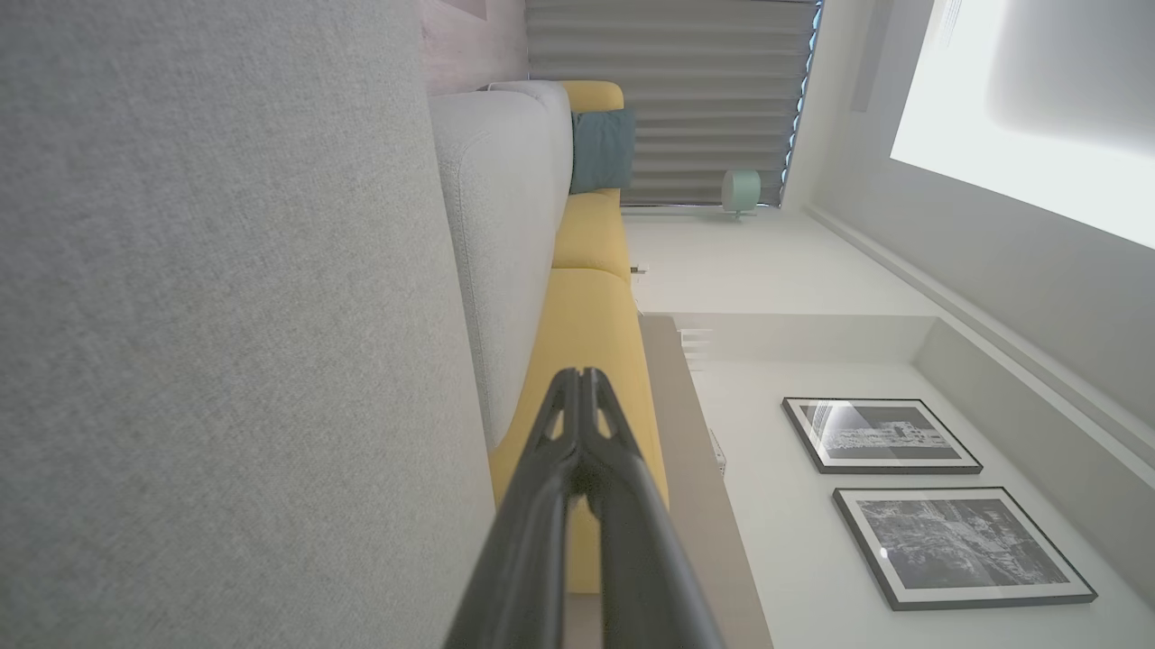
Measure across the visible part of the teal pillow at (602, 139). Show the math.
Real size ≈ 42.5 cm
Edge pixels: (601, 187), (603, 112)
Size in pixels = √((603 - 601)² + (187 - 112)²) = 75 px
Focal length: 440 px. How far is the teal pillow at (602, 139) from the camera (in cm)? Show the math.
Distance = focal length × real size / size in pixels = 440 × 42.5 / 75 = 249.3 cm
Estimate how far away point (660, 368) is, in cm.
172.8
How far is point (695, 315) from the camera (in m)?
2.111
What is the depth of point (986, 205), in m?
2.064
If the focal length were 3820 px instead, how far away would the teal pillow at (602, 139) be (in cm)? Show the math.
Distance = focal length × real size / size in pixels = 3820 × 42.5 / 75 = 2164.7 cm
